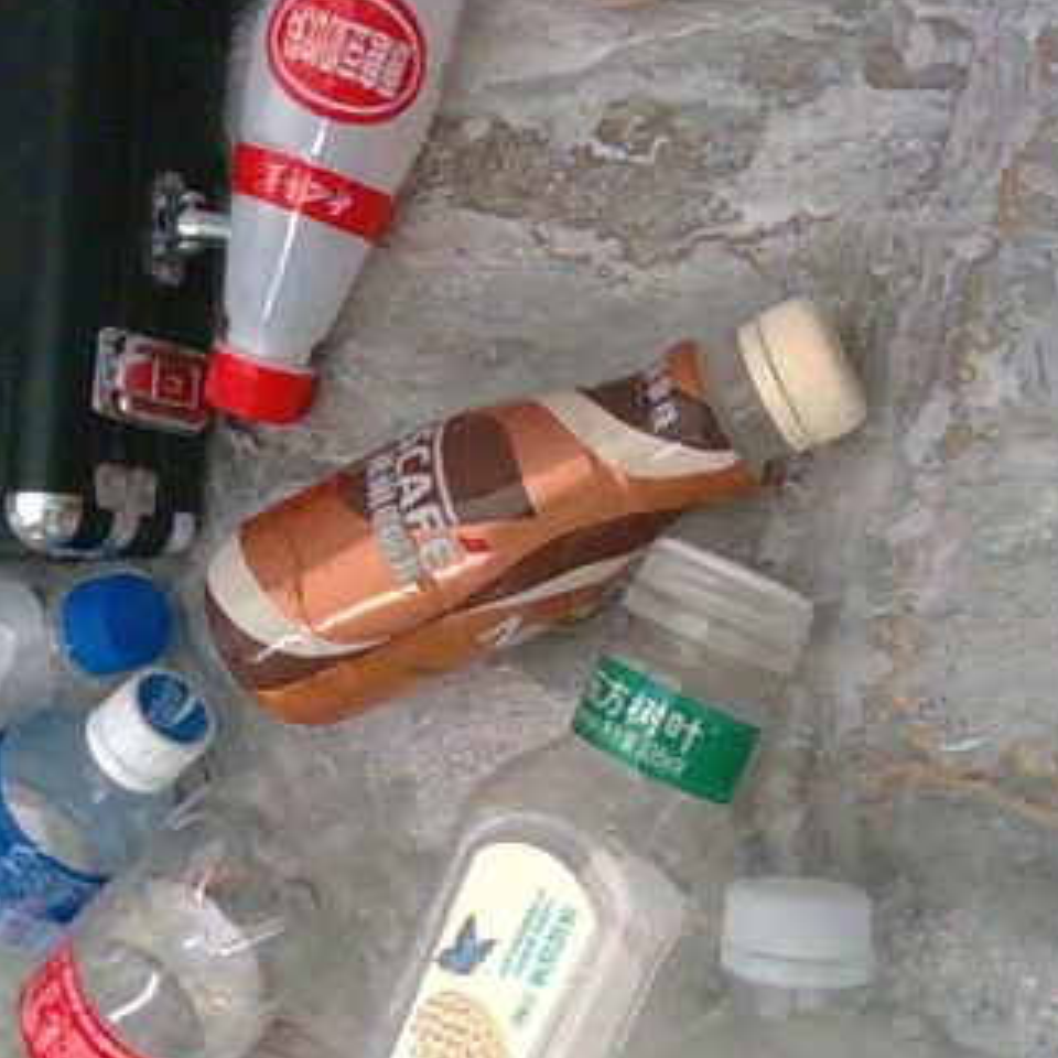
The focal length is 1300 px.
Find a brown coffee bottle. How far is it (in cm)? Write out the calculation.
Location: (457, 517)
Edges: (217, 650), (847, 367)
Size in pixels = sqrt((847 - 217)^2 + (650 - 367)^2) = 691 px
Actual size: about 16.3 cm
Distance = focal length * actual size / size in pixels = 1300 * 16.3 / 691 = 30.7 cm
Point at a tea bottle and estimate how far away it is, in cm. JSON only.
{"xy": [573, 930], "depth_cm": 26.4}
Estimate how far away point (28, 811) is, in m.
0.366
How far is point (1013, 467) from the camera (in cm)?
27.9
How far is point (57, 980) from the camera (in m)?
0.350
